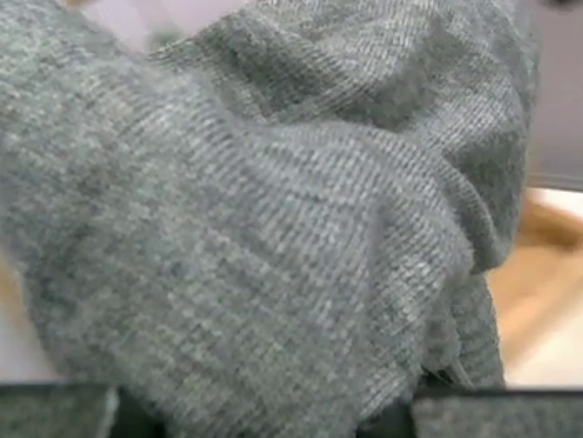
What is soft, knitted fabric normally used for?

It is normally used for making warm clothing or coverings.

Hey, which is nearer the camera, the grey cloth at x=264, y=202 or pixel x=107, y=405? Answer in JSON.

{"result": "pixel x=107, y=405"}

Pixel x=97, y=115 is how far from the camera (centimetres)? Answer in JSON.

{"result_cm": 7.7}

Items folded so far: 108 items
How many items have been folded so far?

108 items

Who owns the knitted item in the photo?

The photo can't tell us who owns it.

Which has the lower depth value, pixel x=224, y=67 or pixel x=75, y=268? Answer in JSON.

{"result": "pixel x=75, y=268"}

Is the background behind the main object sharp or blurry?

The background is blurry.

